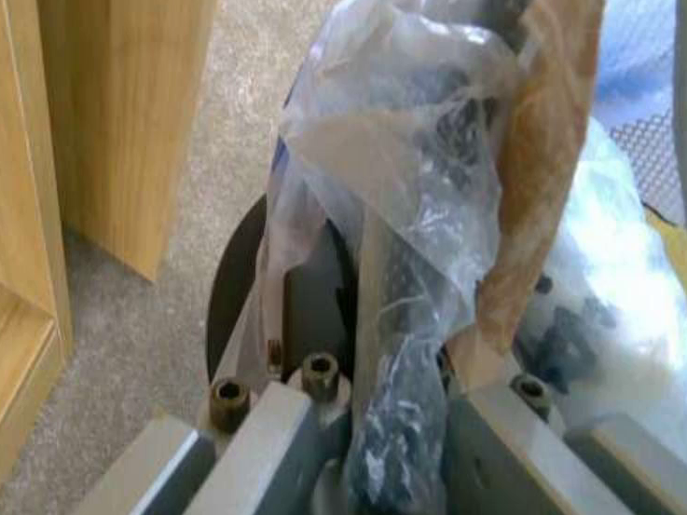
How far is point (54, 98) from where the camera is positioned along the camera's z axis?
1.066 feet

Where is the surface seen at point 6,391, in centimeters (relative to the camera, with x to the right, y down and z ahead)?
(-23.9, 7.2, 29.8)

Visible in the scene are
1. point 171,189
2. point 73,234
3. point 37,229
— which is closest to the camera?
point 37,229

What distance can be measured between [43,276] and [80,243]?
0.582 ft

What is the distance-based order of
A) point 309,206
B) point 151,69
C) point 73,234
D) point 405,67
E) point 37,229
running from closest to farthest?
point 405,67, point 309,206, point 37,229, point 151,69, point 73,234

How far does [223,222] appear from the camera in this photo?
545mm

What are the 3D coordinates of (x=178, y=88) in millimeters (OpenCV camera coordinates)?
(-107, -83, 286)

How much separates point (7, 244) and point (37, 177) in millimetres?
84

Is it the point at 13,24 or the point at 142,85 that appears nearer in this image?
the point at 13,24

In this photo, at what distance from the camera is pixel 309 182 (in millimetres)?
133

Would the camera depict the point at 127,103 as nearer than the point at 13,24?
No

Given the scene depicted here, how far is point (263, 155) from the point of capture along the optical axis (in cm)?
60.8

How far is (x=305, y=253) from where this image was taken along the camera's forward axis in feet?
0.44

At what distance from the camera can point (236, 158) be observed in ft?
1.93

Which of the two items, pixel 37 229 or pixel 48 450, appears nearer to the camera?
pixel 37 229

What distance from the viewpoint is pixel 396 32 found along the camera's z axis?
117 mm

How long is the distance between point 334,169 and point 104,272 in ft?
1.35

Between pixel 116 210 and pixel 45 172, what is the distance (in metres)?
0.18

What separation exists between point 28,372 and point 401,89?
32.8cm

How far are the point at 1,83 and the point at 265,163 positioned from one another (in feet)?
1.42

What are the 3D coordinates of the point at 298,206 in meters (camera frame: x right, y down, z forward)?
(-0.014, -0.012, 0.136)

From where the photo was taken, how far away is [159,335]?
0.46 m

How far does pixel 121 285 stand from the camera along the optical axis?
1.492 ft
